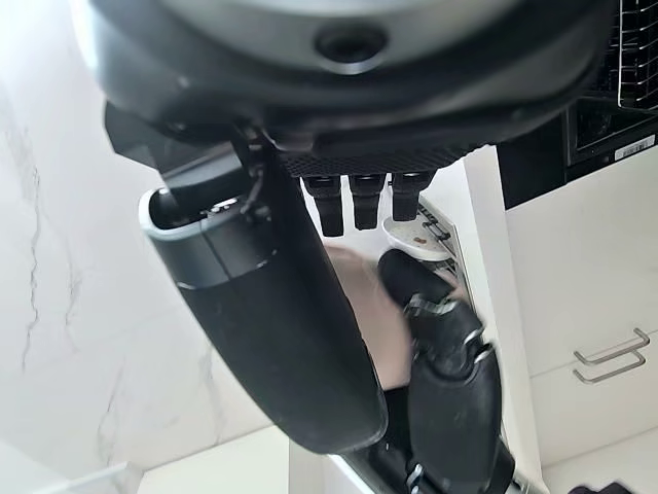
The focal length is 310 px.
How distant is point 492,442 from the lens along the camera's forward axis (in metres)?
0.159

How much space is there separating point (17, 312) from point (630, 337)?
1.437 m

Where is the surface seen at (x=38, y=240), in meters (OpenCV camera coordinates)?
(-0.712, -0.043, 0.755)

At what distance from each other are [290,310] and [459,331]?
4.47 inches

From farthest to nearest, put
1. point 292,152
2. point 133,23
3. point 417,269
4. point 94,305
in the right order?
point 94,305
point 417,269
point 292,152
point 133,23

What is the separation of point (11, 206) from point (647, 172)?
1.223 metres

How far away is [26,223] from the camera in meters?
0.737

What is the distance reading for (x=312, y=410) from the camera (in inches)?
3.03

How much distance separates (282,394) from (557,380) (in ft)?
2.492

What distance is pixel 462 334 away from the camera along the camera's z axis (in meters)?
0.150

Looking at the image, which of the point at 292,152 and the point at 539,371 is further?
the point at 539,371

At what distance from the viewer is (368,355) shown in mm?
85

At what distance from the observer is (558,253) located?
18.50 inches

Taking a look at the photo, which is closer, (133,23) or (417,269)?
(133,23)

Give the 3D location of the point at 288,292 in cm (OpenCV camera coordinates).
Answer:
(-0.8, 0.7, 6.5)

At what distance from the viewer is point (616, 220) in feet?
1.491

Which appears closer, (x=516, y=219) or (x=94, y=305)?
(x=516, y=219)

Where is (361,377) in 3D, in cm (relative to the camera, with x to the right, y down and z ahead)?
(0.8, 3.1, 8.0)

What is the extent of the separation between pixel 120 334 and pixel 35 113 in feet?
1.900

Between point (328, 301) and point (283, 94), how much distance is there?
0.043 m

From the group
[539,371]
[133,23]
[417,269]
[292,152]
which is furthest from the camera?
[539,371]

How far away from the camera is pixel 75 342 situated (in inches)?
34.76

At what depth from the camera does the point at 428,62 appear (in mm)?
44
